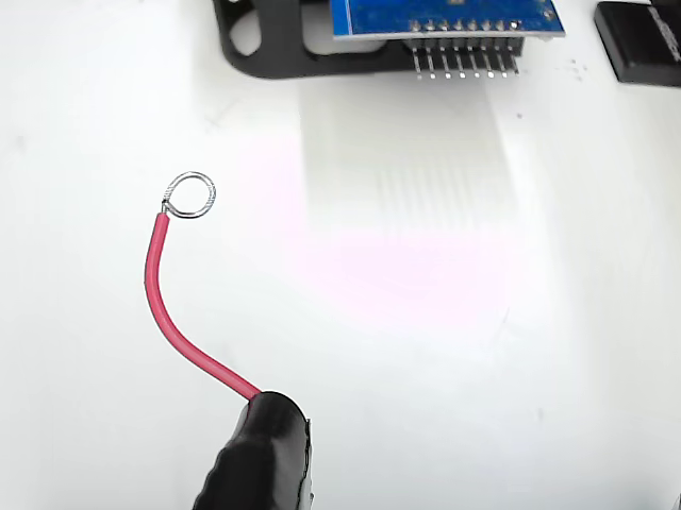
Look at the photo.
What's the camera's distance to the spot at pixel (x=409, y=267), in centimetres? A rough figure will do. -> About 29 centimetres.
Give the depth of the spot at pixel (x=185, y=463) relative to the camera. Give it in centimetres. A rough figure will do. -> About 26 centimetres.
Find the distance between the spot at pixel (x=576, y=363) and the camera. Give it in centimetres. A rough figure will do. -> About 27 centimetres.
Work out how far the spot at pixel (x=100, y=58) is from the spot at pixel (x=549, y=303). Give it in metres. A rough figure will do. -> About 0.26 metres.
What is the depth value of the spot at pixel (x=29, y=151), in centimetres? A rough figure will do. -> About 33 centimetres.
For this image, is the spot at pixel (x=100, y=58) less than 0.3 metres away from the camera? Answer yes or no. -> No.
